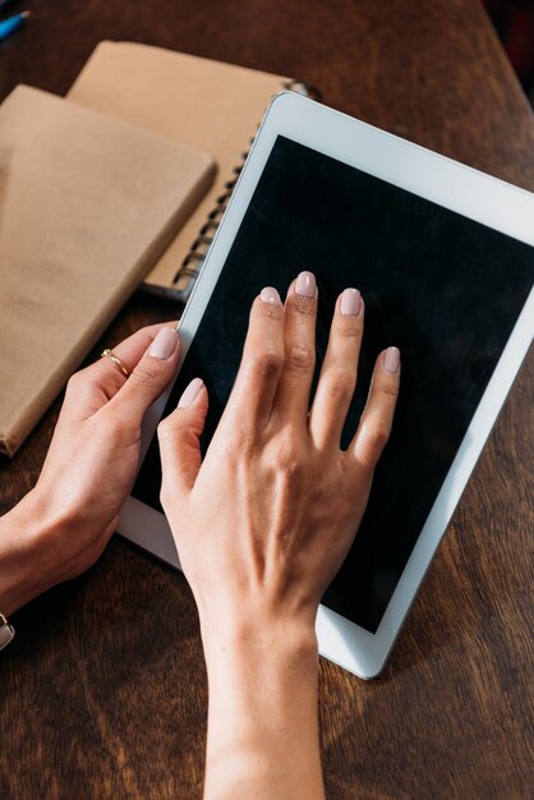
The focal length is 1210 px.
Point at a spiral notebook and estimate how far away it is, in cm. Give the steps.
Location: (185, 120)
Edge pixels: (165, 51), (185, 299)
Span in the image = sqrt((185 - 165)**2 + (299 - 51)**2) = 249 px
Physical span ~ 17.0 cm
Depth = focal length * physical span / span in the image = 1210 * 17.0 / 249 = 82.6 cm
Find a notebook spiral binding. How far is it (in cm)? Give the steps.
Location: (221, 208)
Edge pixels: (173, 293), (300, 83)
Span in the image = sqrt((300 - 173)**2 + (293 - 83)**2) = 245 px
Physical span ~ 15.1 cm
Depth = focal length * physical span / span in the image = 1210 * 15.1 / 245 = 74.6 cm
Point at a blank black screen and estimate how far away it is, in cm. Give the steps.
Location: (405, 309)
Edge pixels: (344, 164), (374, 628)
Span in the image = sqrt((374 - 344)**2 + (628 - 164)**2) = 465 px
Physical span ~ 23.5 cm
Depth = focal length * physical span / span in the image = 1210 * 23.5 / 465 = 61.2 cm
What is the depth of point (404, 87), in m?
0.848
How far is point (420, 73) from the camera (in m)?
0.858
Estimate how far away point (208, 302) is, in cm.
65.0
